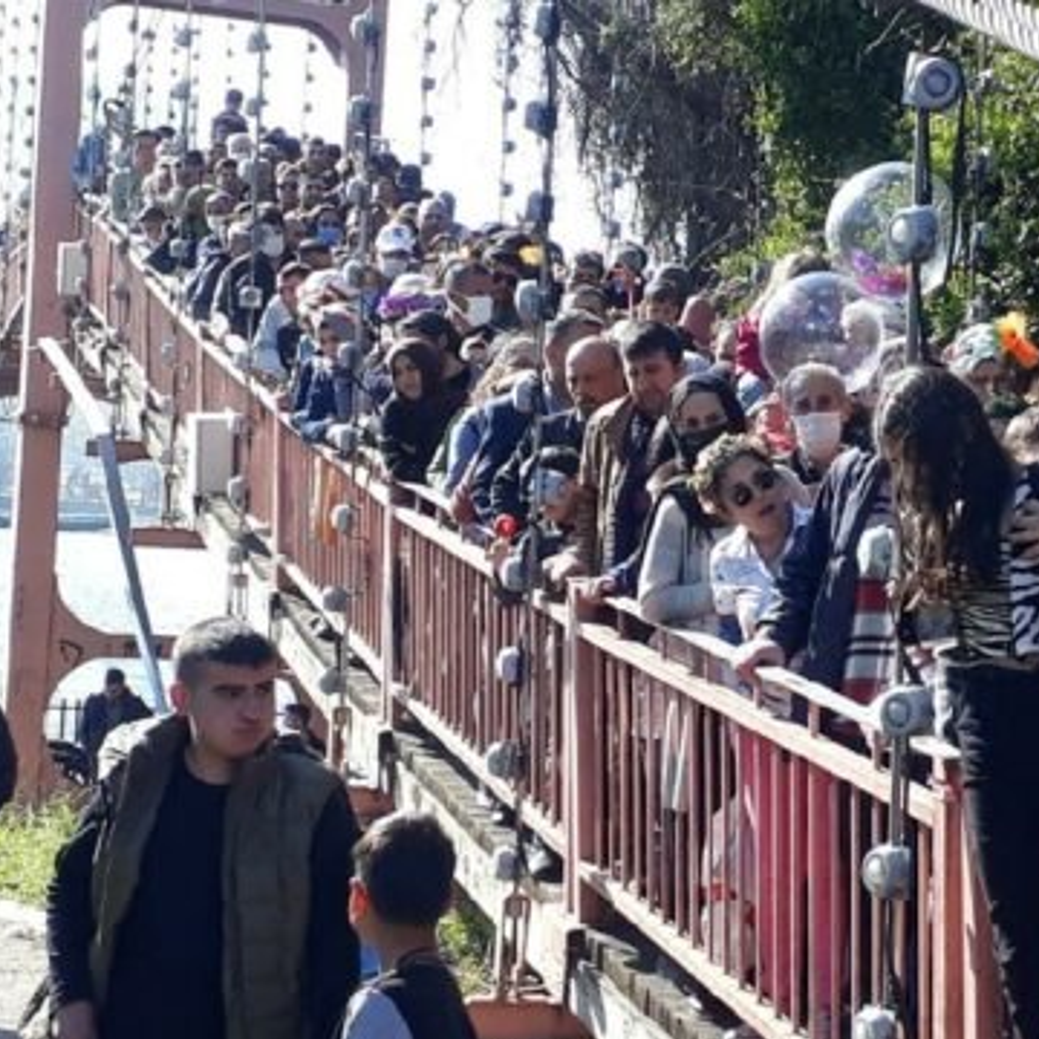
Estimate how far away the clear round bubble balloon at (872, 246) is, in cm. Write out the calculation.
Endpoints: (889, 161), (889, 299)
Physical span ≈ 26.8 cm
Span in the image = 299 - 161 = 138 px
Focal length ≈ 3100 px
Distance from the camera = focal length × physical span / span in the image = 3100 × 26.8 / 138 = 602.0 cm
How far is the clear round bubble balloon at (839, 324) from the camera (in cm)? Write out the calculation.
Endpoints: (757, 331), (903, 331)
Physical span ≈ 30.5 cm
Span in the image = 903 - 757 = 146 px
Distance from the camera = focal length × physical span / span in the image = 3100 × 30.5 / 146 = 647.6 cm
